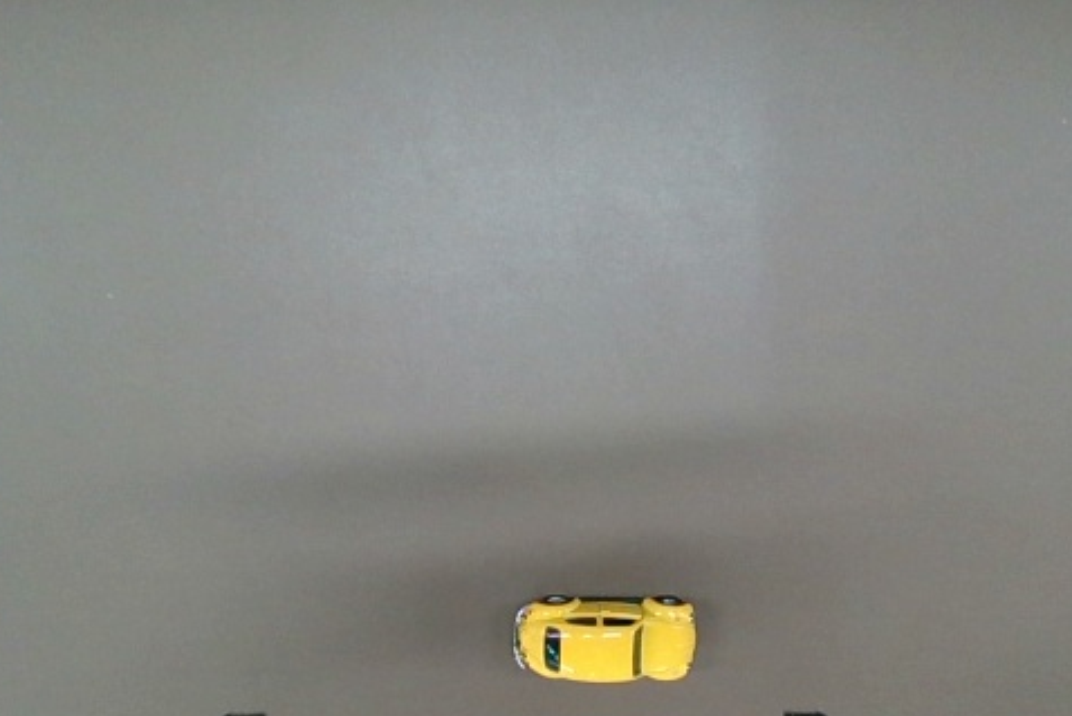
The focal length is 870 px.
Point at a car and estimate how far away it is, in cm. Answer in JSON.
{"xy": [604, 643], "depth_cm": 49.8}
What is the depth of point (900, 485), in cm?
53.3
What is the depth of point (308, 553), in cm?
52.3
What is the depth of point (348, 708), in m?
0.535
